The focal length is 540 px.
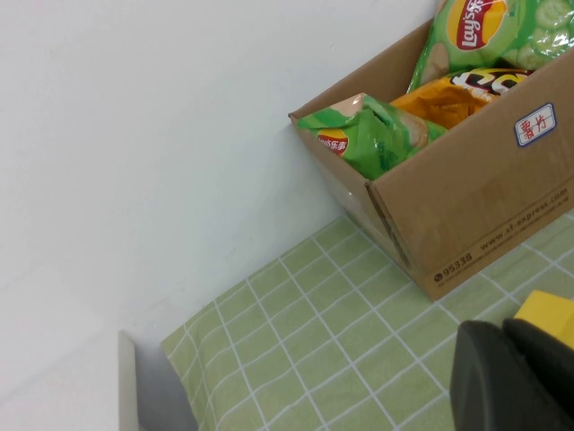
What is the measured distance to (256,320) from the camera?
625 mm

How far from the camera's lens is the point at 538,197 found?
0.492 m

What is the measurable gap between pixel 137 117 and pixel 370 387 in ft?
1.163

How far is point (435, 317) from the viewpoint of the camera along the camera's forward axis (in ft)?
1.653

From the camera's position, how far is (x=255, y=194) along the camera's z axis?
2.145ft

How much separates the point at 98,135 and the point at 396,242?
324 millimetres

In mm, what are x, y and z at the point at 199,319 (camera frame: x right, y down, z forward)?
(-105, 122, 681)

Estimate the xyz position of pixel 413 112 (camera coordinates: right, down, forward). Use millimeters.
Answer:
(129, -109, 539)

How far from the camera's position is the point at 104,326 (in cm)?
67.8

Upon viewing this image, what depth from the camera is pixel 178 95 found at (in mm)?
570

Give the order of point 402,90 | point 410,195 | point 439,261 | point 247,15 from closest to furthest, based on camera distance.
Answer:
1. point 410,195
2. point 439,261
3. point 247,15
4. point 402,90

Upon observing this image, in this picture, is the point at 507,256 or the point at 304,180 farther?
the point at 304,180

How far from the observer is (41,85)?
52.6 centimetres

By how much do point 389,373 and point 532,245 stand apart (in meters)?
0.180

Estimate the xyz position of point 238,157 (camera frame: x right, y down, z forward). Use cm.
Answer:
(-5.2, -7.5, 62.4)

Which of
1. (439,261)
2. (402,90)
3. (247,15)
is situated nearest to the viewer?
(439,261)

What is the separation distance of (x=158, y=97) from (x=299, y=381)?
1.053 feet

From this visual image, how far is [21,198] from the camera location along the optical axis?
57.3 centimetres

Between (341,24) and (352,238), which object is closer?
(341,24)

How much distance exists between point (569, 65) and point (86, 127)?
17.59 inches

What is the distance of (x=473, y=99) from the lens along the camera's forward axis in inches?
19.44

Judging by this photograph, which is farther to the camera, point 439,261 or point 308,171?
point 308,171

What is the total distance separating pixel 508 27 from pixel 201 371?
0.477m
